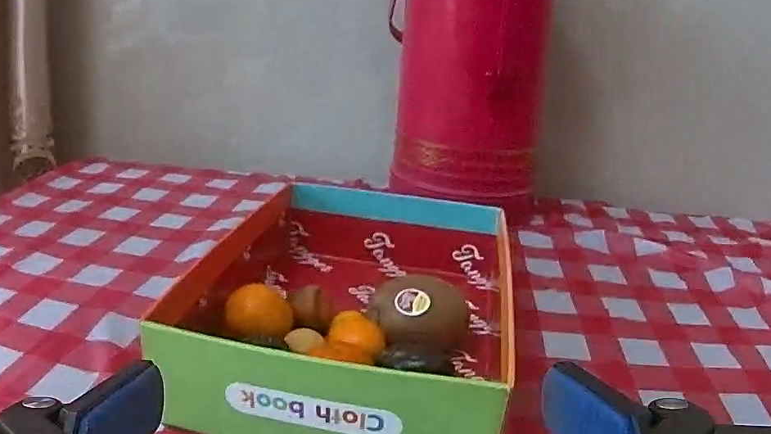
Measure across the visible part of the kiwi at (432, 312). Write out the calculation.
Physical size ≈ 5.7 cm
Edge pixels: (369, 304), (468, 317)
Size in pixels = √((468 − 369)² + (317 − 304)²) = 100 px
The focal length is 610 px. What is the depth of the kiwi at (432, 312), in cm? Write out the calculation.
Distance from the camera = focal length × physical size / size in pixels = 610 × 5.7 / 100 = 34.8 cm
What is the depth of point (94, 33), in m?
0.73
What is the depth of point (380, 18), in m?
0.67
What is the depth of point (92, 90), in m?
0.75
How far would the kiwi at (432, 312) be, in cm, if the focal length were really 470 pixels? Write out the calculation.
Distance from the camera = focal length × physical size / size in pixels = 470 × 5.7 / 100 = 26.8 cm
